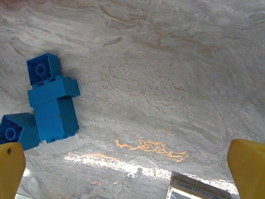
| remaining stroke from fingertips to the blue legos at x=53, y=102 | 11.8 cm |
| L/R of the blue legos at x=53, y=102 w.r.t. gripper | left |
